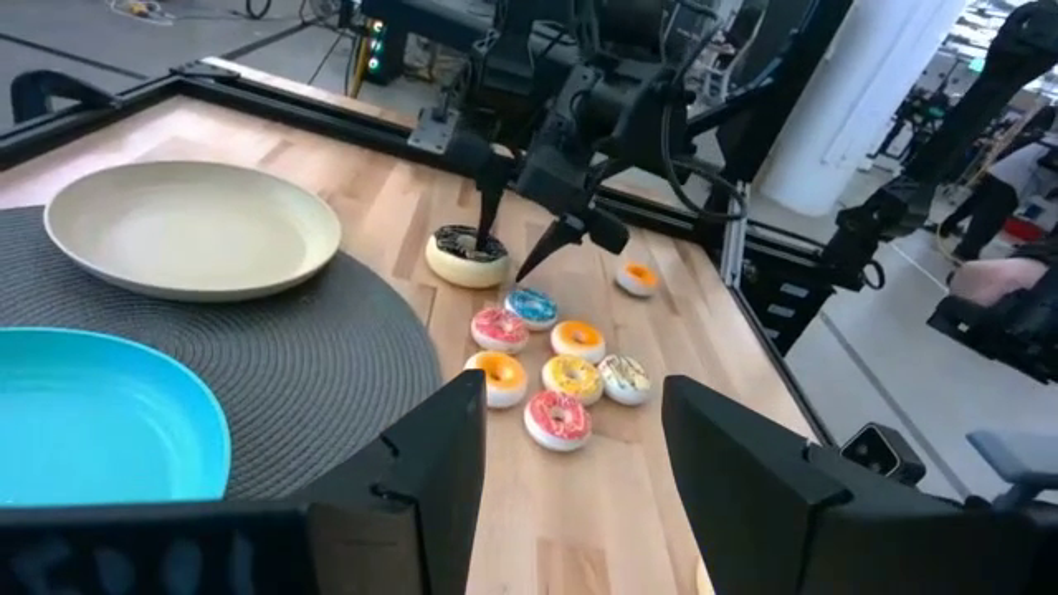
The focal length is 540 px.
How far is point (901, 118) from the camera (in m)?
3.514
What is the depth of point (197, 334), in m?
0.345
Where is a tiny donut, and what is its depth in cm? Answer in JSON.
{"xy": [556, 414], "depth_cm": 36.7}
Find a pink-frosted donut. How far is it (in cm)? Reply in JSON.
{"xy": [498, 328], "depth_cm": 42.9}
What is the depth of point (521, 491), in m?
0.327
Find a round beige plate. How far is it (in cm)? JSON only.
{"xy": [195, 232], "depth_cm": 42.4}
